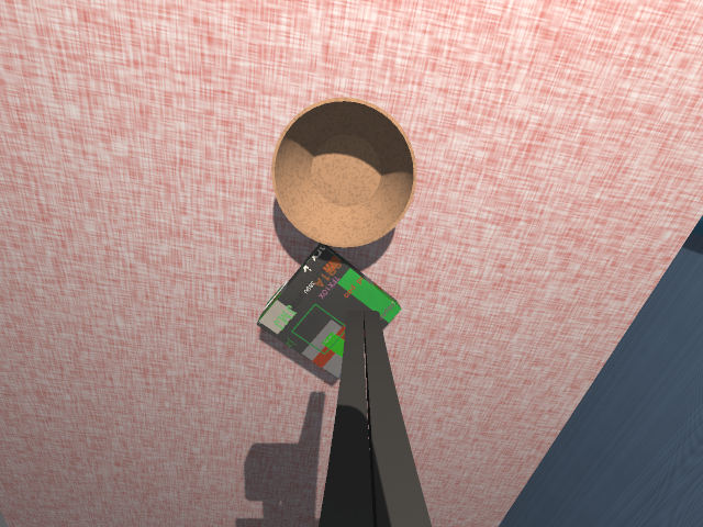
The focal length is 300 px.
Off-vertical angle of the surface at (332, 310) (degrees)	79
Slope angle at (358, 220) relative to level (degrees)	60
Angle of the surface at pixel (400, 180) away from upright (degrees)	27
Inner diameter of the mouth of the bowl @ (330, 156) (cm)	11
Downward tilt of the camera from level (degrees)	66
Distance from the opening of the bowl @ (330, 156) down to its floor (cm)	5
